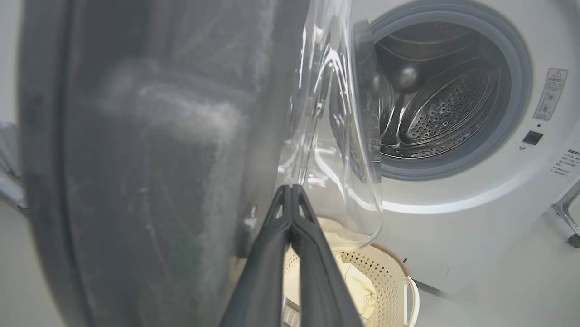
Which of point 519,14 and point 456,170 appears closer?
point 519,14

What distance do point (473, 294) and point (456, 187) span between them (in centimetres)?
41.3

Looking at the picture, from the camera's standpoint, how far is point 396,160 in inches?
19.64

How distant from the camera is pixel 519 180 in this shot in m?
0.388

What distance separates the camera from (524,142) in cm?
36.9

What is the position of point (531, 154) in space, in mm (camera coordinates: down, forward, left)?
(-6, 371, -432)

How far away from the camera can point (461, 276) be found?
53.1 cm

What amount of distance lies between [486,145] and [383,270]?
1.156 feet

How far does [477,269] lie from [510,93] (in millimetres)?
413

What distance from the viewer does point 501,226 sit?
17.13 inches

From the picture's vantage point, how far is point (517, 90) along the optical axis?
0.337 m

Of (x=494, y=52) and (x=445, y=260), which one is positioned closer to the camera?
(x=494, y=52)

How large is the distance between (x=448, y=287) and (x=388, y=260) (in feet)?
0.697

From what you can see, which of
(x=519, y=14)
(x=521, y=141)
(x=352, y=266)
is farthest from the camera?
(x=352, y=266)

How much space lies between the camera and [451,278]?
1.794ft

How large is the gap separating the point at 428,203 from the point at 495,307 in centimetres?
42.5

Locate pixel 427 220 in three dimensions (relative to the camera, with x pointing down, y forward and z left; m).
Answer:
(0.141, 0.497, -0.316)

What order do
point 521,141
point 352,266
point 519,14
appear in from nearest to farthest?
1. point 519,14
2. point 521,141
3. point 352,266

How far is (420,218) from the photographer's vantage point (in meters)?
0.503

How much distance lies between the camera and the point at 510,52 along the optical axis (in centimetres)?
31.8

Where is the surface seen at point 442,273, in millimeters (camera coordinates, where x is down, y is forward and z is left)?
(295, 551, -393)

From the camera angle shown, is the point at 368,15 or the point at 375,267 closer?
the point at 368,15

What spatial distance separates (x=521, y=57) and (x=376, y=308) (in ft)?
1.826
